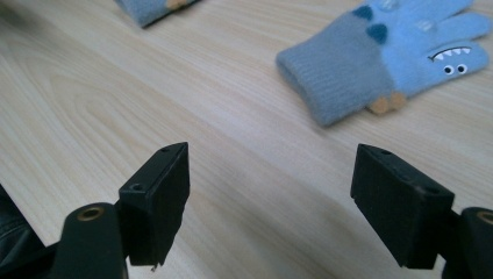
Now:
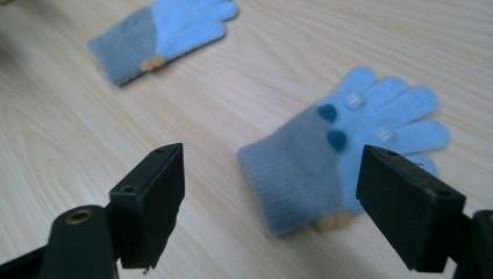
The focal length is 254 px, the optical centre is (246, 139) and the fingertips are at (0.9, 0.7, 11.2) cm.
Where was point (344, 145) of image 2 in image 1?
[385, 39]
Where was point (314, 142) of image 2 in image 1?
[353, 40]
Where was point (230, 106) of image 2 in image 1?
[259, 30]
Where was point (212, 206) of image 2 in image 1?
[253, 113]
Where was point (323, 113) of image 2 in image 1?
[359, 13]
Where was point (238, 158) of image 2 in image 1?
[277, 63]
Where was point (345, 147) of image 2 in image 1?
[386, 41]
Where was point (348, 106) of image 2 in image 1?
[382, 8]
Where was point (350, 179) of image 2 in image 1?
[398, 66]
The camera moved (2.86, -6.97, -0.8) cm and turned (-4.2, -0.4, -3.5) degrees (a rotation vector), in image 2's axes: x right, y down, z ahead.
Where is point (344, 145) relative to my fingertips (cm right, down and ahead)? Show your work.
In image 1: (385, 39)
Lens distortion: small
Without the rotation = (385, 39) rotated by (4.2, 0.4, 3.5) degrees = (398, 26)
Parallax in y = 26 − 145 = -119 px
Pixels from centre = 26 − 139 = -113 px
Depth = (focal length × move down − pixels from centre × move ahead) / parallax = (254 × (-6.97) − (-113) × (-0.8)) / (-119) = (-1770.38 − 90.4) / (-119) = -1860.78 / (-119) = 15.6 cm
Right of the camera = (x − centre x) × depth / focal length = (344 − 246) × 15.6 / 254 = 6.0 cm
Down from the camera = (y − centre y) × depth / focal length = (145 − 139) × 15.6 / 254 = 0.4 cm
Offset = (right, down, depth) − fingertips = (6.0, 0.4, 15.6) − (0.9, 0.7, 11.2) = (5.1, -0.3, 4.4) cm
Between the fingers? no
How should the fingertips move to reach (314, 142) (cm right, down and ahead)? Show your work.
In image 1: (353, 40)
Lens distortion: small
Without the rotation = (353, 40) rotated by (4.2, 0.4, 3.5) degrees = (365, 25)
Parallax in y = 25 − 142 = -117 px
Pixels from centre = 25 − 139 = -114 px
Depth = (focal length × move down − pixels from centre × move ahead) / parallax = (254 × (-6.97) − (-114) × (-0.8)) / (-117) = (-1770.38 − 91.2) / (-117) = -1861.58 / (-117) = 15.9 cm
Right of the camera = (x − centre x) × depth / focal length = (314 − 246) × 15.9 / 254 = 4.3 cm
Down from the camera = (y − centre y) × depth / focal length = (142 − 139) × 15.9 / 254 = 0.2 cm
Offset = (right, down, depth) − fingertips = (4.3, 0.2, 15.9) − (0.9, 0.7, 11.2) = (3.4, -0.5, 4.7) cm
Between the fingers? no
